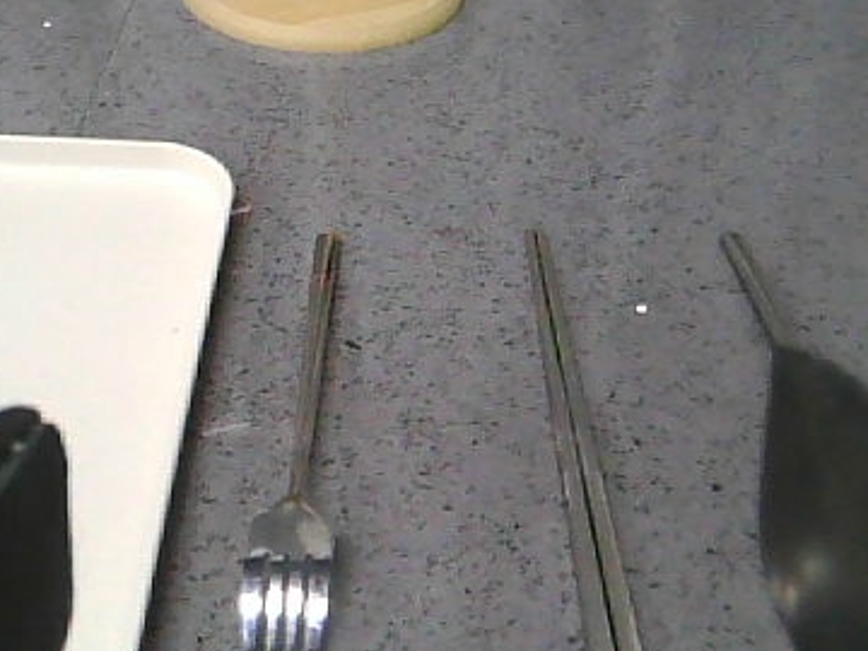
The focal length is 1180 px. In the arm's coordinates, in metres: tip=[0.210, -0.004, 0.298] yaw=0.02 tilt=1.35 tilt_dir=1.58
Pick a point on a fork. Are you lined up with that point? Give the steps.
Fork: at (288, 570)
Spot straight below the gripper: below the picture
Gap right in the picture ≈ -0.036 m
Gap up in the picture ≈ 0.133 m
Picture right, in the arm's axes = (cos(yaw), sin(yaw)) = (cos(0.02), sin(0.02)) = (1.000, 0.020)
Picture up, in the arm's axes = (-sin(yaw), cos(yaw)) = (-0.020, 1.000)
Move = gap right * picture right + gap up * picture up = -0.036 * (1.000, 0.020) + 0.133 * (-0.020, 1.000) = (-0.039, 0.132) m
Target = tip + move = (0.210, -0.004) + (-0.039, 0.132) = (0.171, 0.128) m
Length of the move = sqrt((-0.039)^2 + 0.132^2) = 0.138 m
Lined up (within 0.02 m)? 0.138 >= 0.02, so no
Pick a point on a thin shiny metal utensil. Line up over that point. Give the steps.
Thin shiny metal utensil: at (608, 618)
Spot straight below the gripper: below the picture
Gap right in the picture ≈ 0.050 m
Gap up in the picture ≈ 0.121 m
Picture right, in the arm's axes = (cos(yaw), sin(yaw)) = (cos(0.02), sin(0.02)) = (1.000, 0.020)
Picture up, in the arm's axes = (-sin(yaw), cos(yaw)) = (-0.020, 1.000)
Move = gap right * picture right + gap up * picture up = 0.050 * (1.000, 0.020) + 0.121 * (-0.020, 1.000) = (0.048, 0.122) m
Target = tip + move = (0.210, -0.004) + (0.048, 0.122) = (0.258, 0.118) m
Length of the move = sqrt(0.048^2 + 0.122^2) = 0.131 m
Lined up before the move (within 0.02 m)? 0.131 >= 0.02, so no
